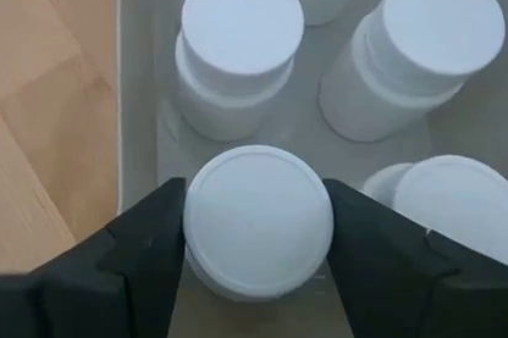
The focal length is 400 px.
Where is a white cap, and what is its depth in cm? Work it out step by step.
Pixel: (259, 217)
Endpoints: (258, 145), (258, 299)
Apparent size = 299 - 145 = 154 px
Real size: about 3.4 cm
Distance = focal length * real size / apparent size = 400 * 3.4 / 154 = 8.8 cm
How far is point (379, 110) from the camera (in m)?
0.148
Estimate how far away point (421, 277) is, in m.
0.061
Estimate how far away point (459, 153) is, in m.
0.163
